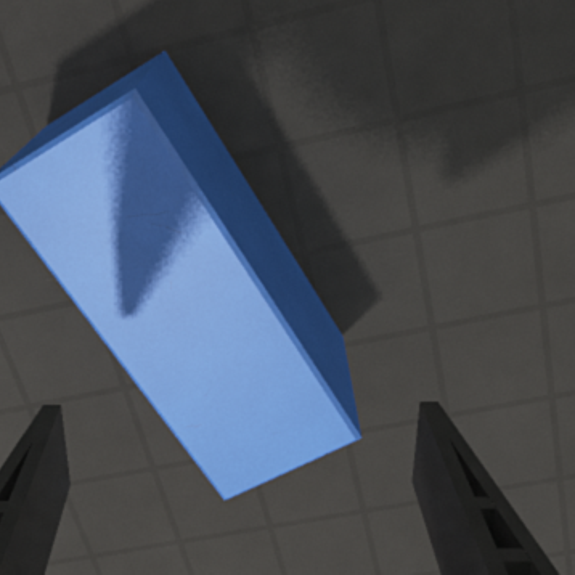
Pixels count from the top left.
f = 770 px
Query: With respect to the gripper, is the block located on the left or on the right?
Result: left
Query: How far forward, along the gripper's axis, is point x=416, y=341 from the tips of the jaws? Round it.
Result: I'd say 9 cm.
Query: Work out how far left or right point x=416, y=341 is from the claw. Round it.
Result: 6 cm to the right, approximately.
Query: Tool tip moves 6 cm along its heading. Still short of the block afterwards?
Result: No
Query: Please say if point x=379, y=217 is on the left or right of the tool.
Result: From what I can see, right.
